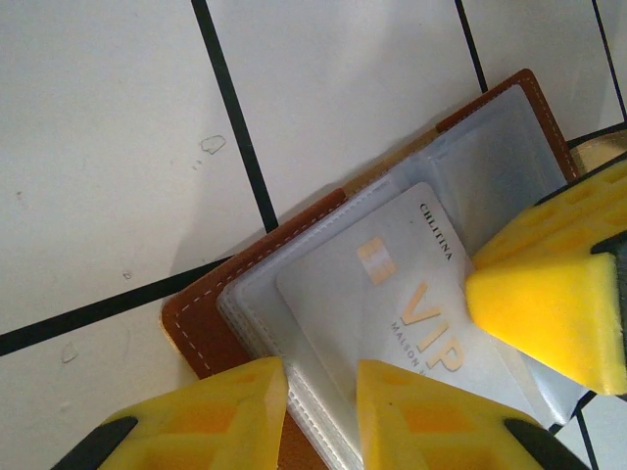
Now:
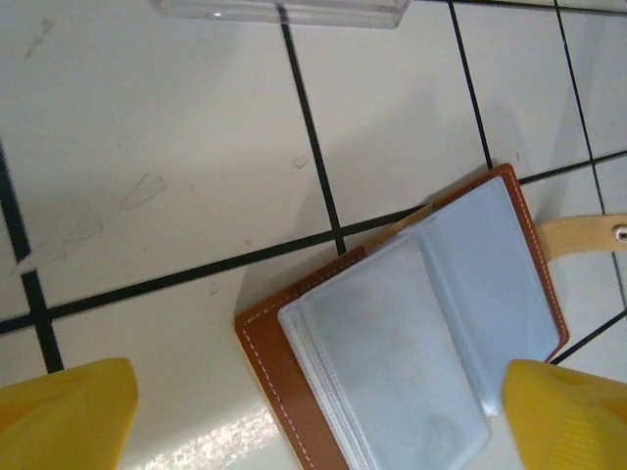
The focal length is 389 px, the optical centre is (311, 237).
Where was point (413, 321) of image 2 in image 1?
hidden
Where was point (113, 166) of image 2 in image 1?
out of view
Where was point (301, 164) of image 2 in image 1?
[215, 147]
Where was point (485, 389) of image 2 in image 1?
hidden
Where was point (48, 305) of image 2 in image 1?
out of view
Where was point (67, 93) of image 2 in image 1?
out of view
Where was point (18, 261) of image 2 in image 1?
out of view
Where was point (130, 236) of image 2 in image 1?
out of view
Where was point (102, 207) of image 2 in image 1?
out of view
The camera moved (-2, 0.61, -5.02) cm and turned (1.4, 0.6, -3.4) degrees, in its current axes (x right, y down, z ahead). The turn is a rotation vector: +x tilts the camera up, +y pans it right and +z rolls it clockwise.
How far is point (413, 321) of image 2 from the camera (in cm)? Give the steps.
In image 1: hidden, so can't triangulate
Estimated depth ≈ 14.7 cm
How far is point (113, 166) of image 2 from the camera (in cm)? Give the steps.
In image 1: out of view, so can't triangulate
Estimated depth ≈ 11.8 cm
